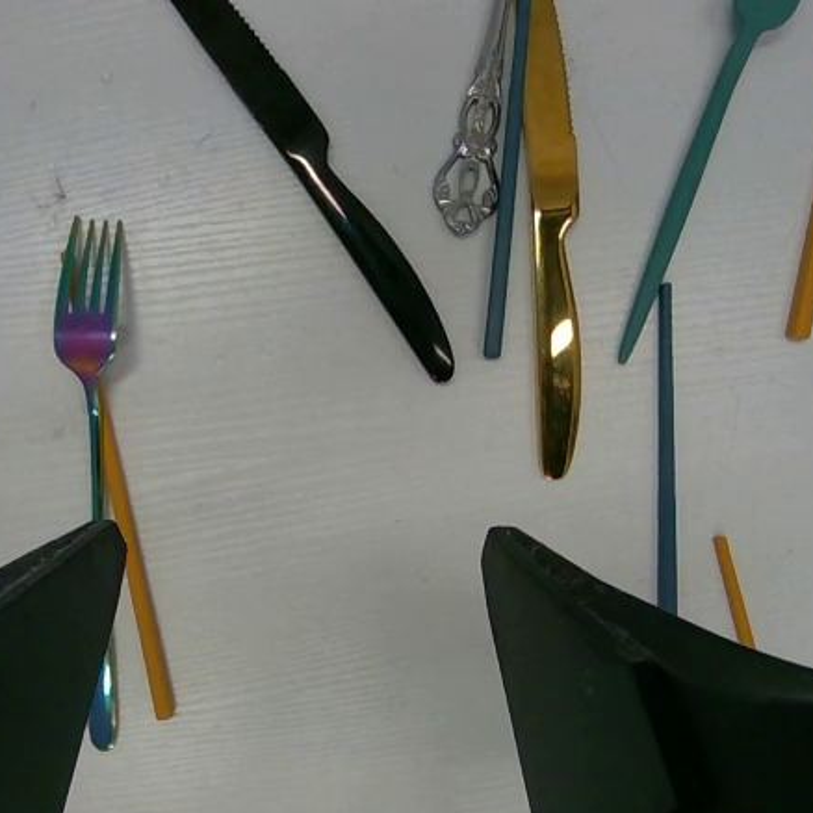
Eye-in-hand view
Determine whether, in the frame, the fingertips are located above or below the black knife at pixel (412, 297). The fingertips appear below the black knife at pixel (412, 297) in the frame.
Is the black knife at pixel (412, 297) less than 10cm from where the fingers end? nope
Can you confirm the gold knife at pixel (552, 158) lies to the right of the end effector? yep
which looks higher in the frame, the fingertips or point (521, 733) In the frame, the fingertips appear higher than point (521, 733).
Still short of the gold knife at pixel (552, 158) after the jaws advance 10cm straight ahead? yep
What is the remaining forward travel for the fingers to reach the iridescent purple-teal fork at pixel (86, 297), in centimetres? Approximately 14cm.
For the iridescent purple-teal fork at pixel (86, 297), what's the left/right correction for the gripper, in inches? I'd say 3in left.
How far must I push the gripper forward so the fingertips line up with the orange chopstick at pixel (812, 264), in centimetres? 16cm forward.
